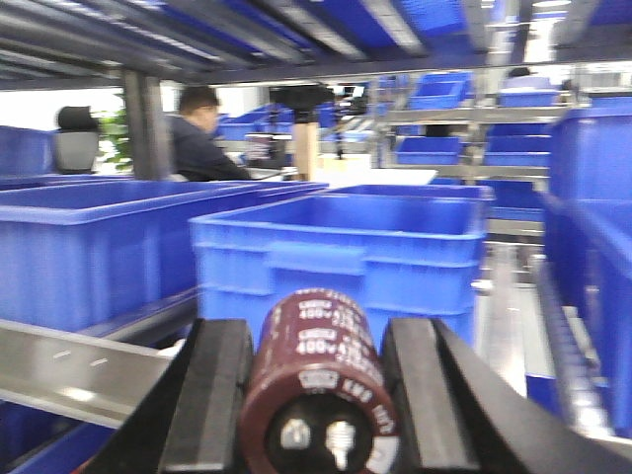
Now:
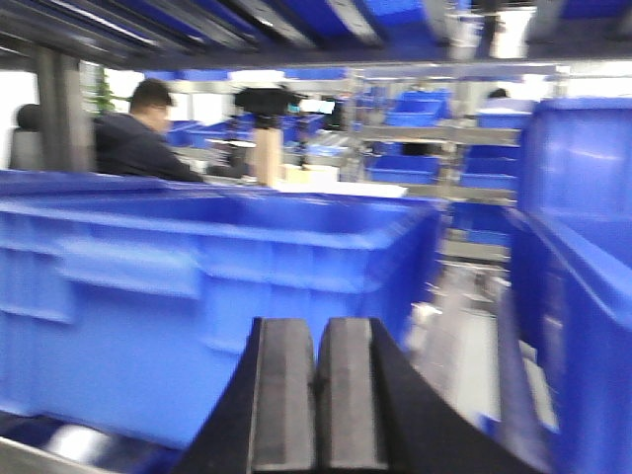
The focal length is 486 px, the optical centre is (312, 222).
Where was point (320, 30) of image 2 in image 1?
[371, 43]
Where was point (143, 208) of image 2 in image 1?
[266, 211]
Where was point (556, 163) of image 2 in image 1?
[587, 160]
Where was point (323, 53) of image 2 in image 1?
[374, 63]
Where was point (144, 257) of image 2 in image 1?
[329, 251]
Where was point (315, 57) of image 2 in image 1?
[367, 67]
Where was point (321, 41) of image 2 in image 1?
[372, 53]
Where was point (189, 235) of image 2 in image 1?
[357, 236]
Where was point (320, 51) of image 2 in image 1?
[371, 62]
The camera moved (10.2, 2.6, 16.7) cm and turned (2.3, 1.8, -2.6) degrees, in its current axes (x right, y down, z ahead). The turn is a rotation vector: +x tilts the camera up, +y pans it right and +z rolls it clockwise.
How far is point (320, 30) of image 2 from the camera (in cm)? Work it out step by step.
Match in image 1: (371, 43)
Lens distortion: small
Without the rotation = (371, 43) rotated by (-2.3, -1.8, 2.6) degrees = (362, 68)
Shift in x = 362 - 320 = 42 px
Pixels from centre = 362 - 312 = 50 px
Depth = (focal length * move right - pixels from centre * move ahead) / shift = (486 * 10.2 - 50 * 16.7) / 42 = (4957.2 - 835) / 42 = 4122.2 / 42 = 98.1 cm
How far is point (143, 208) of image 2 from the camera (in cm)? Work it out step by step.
Match in image 1: (266, 211)
Lens distortion: small
Without the rotation = (266, 211) rotated by (-2.3, -1.8, 2.6) degrees = (251, 228)
Shift in x = 251 - 143 = 108 px
Pixels from centre = 251 - 312 = -61 px
Depth = (focal length * move right - pixels from centre * move ahead) / shift = (486 * 10.2 - (-61) * 16.7) / 108 = (4957.2 - (-1018.7)) / 108 = 5975.9 / 108 = 55.3 cm
